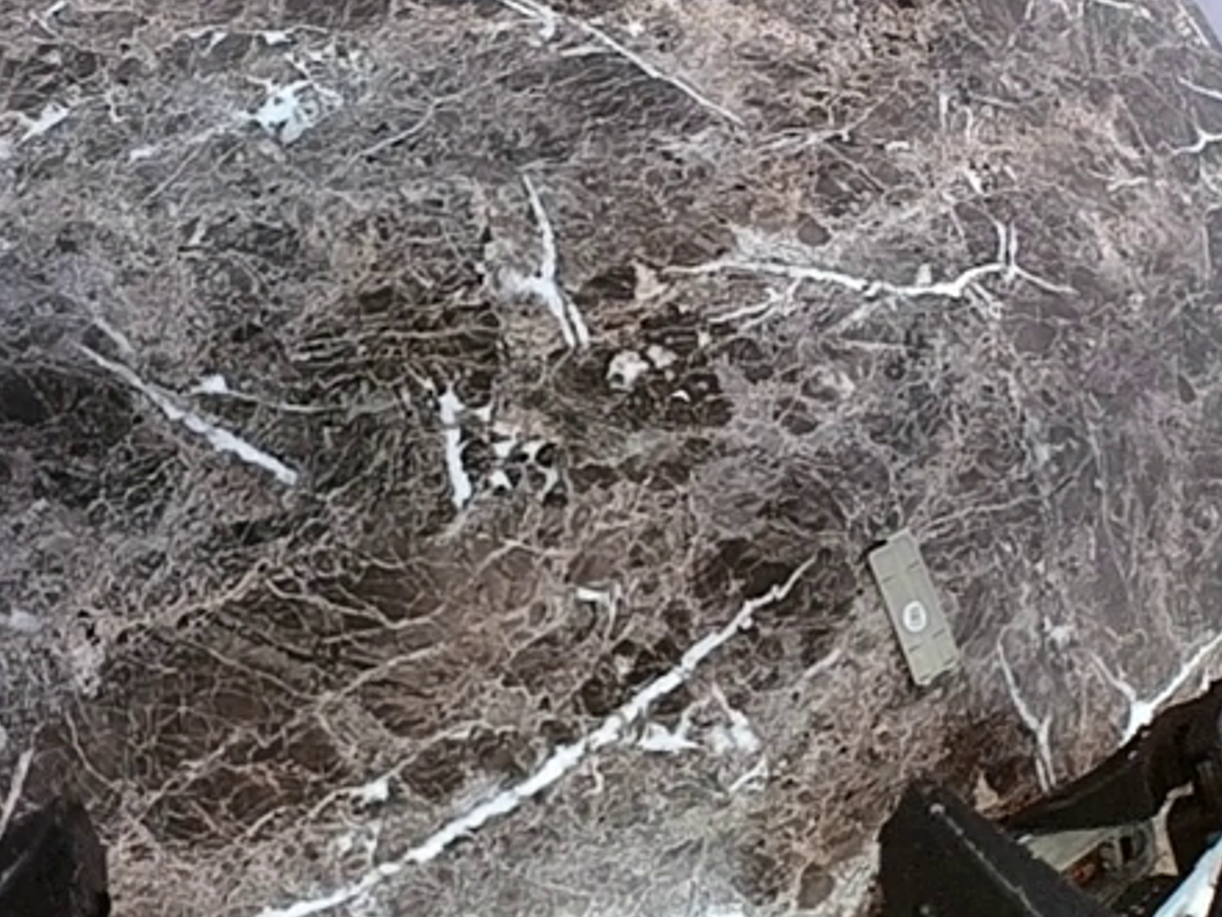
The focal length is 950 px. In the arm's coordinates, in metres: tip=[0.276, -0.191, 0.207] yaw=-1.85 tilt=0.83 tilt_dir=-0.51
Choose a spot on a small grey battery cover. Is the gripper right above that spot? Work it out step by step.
Small grey battery cover: at (896, 563)
Spot straight below the gripper: (337, 769)
Offset right in the picture ≈ 0.208 m
Offset up in the picture ≈ 0.066 m
Picture right, in the arm's axes = (cos(yaw), sin(yaw)) = (cos(-1.85), sin(-1.85)) = (-0.276, -0.961)
Picture up, in the arm's axes = (-sin(yaw), cos(yaw)) = (0.961, -0.276)
Move = offset right · picture right + offset up · picture up = 0.208 · (-0.276, -0.961) + 0.066 · (0.961, -0.276) = (0.006, -0.218) m
New position = tip + move = (0.276, -0.191) + (0.006, -0.218) = (0.282, -0.409) m
Distance to move = √(0.006² + (-0.218)²) = 0.218 m
Lined up (within 0.02 m)? 0.218 ≥ 0.02, so no
